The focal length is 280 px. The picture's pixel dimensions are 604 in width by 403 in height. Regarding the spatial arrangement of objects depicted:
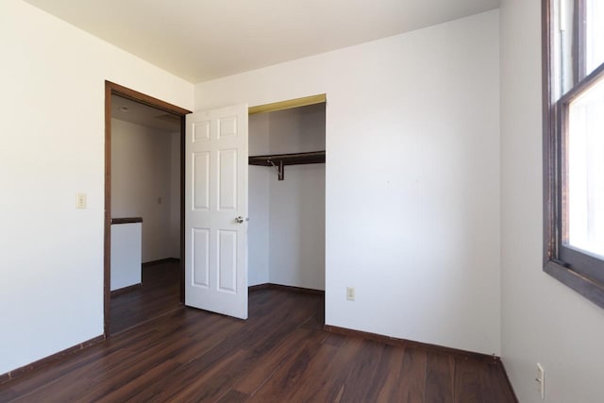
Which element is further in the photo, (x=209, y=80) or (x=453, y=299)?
(x=209, y=80)

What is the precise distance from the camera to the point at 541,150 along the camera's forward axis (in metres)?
1.18

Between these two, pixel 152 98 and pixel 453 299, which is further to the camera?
pixel 152 98

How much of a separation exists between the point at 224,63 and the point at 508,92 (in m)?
2.36

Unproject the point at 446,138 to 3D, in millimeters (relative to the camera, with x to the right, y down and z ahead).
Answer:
(1084, -473, 2082)

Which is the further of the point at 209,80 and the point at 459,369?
the point at 209,80

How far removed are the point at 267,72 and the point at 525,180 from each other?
91.5 inches

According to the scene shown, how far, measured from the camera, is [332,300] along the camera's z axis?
8.09 ft

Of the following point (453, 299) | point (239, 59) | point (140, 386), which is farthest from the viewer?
point (239, 59)

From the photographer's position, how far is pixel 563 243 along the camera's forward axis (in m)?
1.03

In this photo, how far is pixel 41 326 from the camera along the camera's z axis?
1.95m

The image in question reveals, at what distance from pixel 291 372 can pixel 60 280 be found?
1.81 m

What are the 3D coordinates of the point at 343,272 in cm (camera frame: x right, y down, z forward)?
(37, 62, 242)

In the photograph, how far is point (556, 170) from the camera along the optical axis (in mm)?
1050

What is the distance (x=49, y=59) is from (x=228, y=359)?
251 centimetres

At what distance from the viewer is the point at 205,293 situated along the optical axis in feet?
9.64

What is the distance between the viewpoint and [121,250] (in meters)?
3.49

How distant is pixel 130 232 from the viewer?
3.62 metres

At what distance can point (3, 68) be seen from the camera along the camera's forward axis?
1.78 metres

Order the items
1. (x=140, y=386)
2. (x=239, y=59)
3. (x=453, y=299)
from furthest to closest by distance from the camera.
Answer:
(x=239, y=59) → (x=453, y=299) → (x=140, y=386)

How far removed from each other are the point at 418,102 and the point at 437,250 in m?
1.15

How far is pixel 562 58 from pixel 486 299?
5.14 ft

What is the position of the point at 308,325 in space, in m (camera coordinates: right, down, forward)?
(0.06, 1.15, 2.59)
